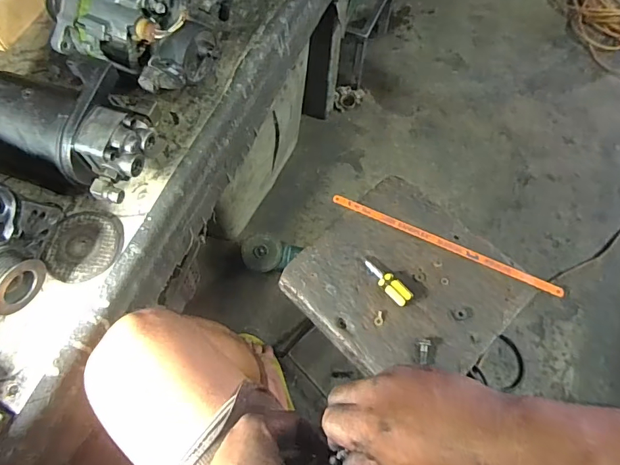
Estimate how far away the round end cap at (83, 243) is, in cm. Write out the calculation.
Edges: (44, 247), (123, 247)
Physical size ≈ 9.6 cm
Apparent size = 123 − 44 = 79 px
Focal length ≈ 440 px
Distance from the camera = focal length × physical size ÷ apparent size = 440 × 9.6 ÷ 79 = 53.5 cm
